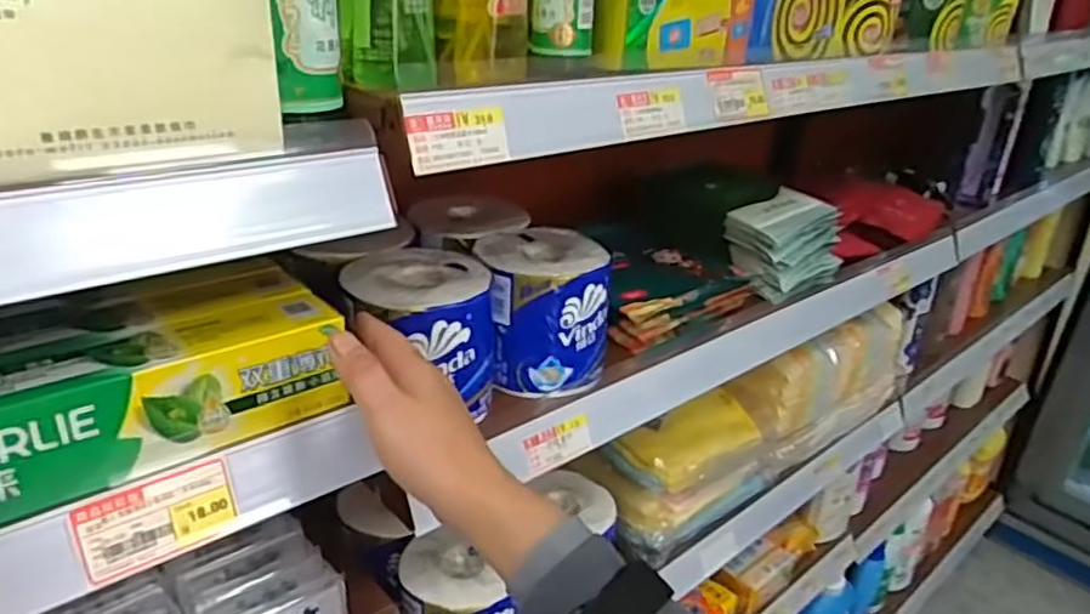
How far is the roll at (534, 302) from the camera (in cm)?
62.3
